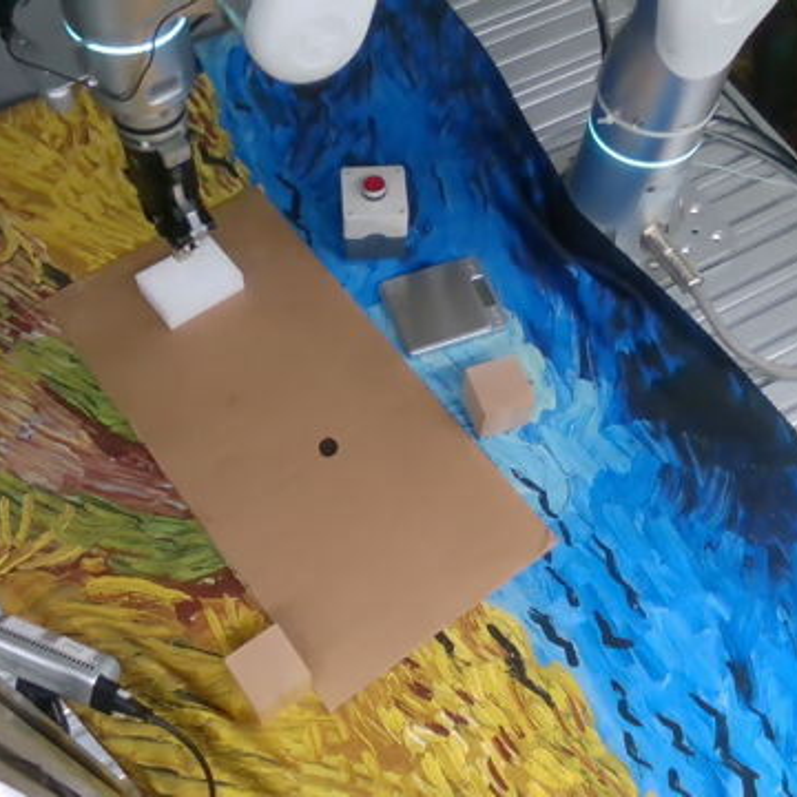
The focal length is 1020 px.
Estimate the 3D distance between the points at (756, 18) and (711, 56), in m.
0.05
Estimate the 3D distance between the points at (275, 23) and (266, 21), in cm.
0.7
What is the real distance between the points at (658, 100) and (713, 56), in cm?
6.8
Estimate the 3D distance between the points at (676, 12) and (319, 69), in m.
0.34
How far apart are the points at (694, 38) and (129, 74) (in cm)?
50.2
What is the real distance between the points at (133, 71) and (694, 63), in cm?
51.2
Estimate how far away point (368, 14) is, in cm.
76.8
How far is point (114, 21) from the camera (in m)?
0.80
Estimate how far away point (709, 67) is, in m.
0.97
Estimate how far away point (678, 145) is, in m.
1.06
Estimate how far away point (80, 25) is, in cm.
81.6
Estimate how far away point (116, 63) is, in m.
0.85
